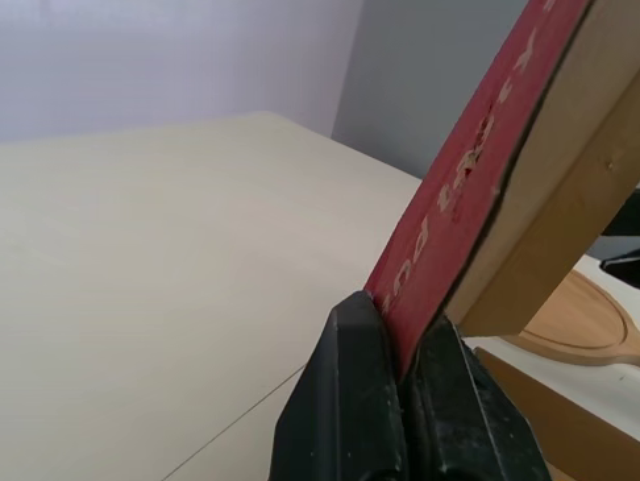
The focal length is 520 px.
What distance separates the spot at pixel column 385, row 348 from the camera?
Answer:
7.0 centimeters
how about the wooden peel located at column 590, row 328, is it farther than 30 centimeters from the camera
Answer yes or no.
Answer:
Yes
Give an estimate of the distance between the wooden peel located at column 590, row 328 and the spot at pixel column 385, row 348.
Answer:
47.3 centimeters
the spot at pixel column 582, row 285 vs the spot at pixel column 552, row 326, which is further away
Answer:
The spot at pixel column 582, row 285
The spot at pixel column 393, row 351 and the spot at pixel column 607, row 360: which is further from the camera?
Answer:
The spot at pixel column 607, row 360
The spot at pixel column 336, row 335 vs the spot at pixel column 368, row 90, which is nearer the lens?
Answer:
The spot at pixel column 336, row 335
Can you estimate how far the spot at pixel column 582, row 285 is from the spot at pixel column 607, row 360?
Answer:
12.9 centimeters
